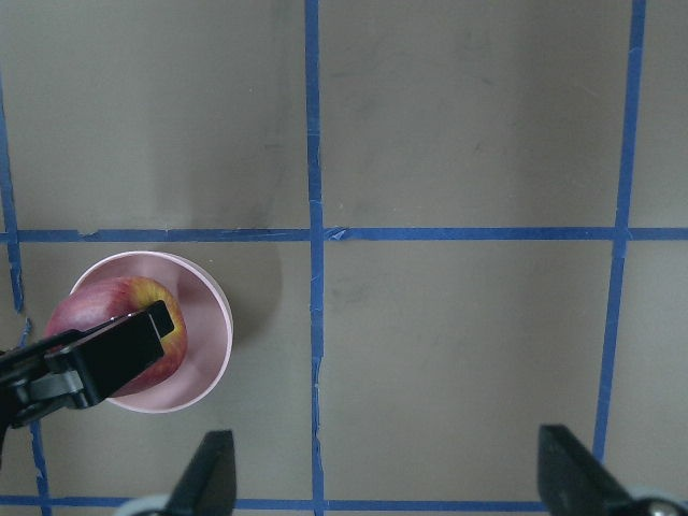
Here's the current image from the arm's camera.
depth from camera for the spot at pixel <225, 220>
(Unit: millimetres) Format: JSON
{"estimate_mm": 389}

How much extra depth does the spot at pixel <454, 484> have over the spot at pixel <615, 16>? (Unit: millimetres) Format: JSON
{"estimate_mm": 72}

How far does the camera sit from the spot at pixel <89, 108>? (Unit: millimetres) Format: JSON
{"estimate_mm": 374}

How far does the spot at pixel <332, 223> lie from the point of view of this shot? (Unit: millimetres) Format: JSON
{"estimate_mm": 387}

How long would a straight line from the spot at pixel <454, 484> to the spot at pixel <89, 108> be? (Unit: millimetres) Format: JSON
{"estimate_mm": 422}

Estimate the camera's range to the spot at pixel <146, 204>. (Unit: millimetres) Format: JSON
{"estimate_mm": 388}

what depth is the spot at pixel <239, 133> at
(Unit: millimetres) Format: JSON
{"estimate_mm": 376}

